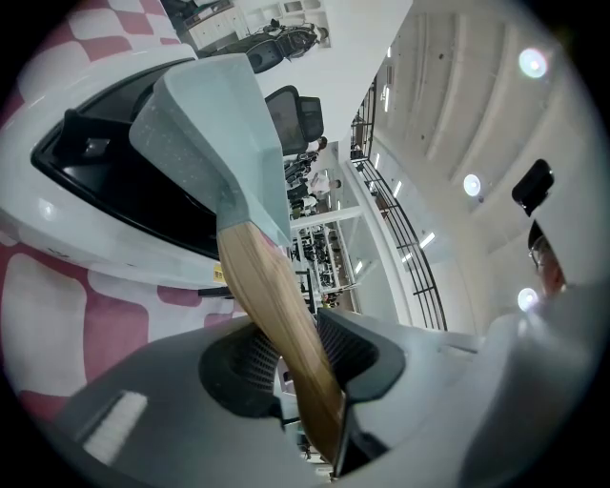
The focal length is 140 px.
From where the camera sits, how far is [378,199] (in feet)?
14.295

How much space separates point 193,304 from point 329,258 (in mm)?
4028

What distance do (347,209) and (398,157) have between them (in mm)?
3996

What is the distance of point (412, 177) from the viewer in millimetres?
4562

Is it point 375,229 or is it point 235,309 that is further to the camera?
point 375,229

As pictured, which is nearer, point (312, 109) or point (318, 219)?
point (312, 109)

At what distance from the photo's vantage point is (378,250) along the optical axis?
3385 millimetres

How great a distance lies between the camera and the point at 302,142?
101.8 cm

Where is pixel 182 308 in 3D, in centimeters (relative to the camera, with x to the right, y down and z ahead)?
(-15.8, 8.8, 14.8)

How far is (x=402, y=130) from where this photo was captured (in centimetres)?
475.6

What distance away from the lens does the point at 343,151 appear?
4555mm

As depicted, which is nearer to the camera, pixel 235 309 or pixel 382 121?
pixel 235 309

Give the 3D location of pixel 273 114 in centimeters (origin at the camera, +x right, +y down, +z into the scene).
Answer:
(-19.4, -85.1, 76.5)

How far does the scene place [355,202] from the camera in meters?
4.419

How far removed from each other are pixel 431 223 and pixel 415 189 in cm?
154.1

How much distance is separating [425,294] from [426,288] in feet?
0.669

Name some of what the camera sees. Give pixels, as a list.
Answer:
- pan (204,114)
- handle (275,305)

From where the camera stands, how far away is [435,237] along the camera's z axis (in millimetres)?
4212
